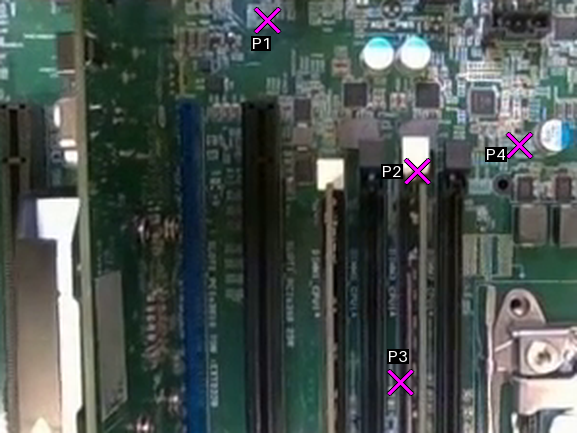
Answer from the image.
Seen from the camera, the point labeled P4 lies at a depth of 0.196 m.
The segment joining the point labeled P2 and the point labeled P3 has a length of 0.056 m.
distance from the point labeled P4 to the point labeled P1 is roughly 0.073 m
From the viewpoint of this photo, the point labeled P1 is 0.202 m away.
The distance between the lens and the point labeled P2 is 0.181 m.
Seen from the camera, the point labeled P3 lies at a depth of 0.196 m.
